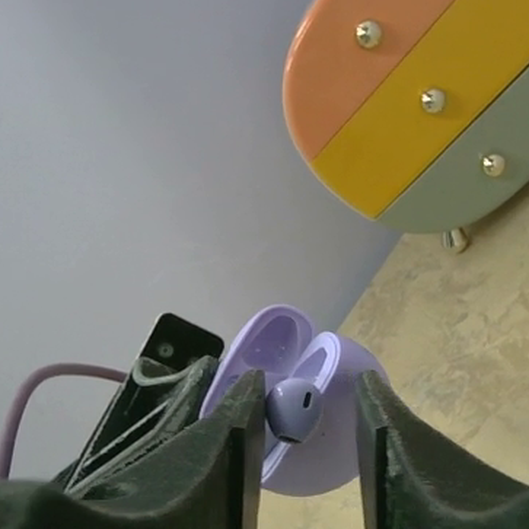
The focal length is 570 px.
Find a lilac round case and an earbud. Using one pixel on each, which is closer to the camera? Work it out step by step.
Lilac round case: pixel (279, 343), depth: about 17.0 cm
Earbud: pixel (295, 401), depth: about 14.2 cm
Compare the depths: 14.2 < 17.0
Answer: earbud
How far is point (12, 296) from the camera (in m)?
0.614
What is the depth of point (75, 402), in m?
0.652
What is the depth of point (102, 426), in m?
0.241
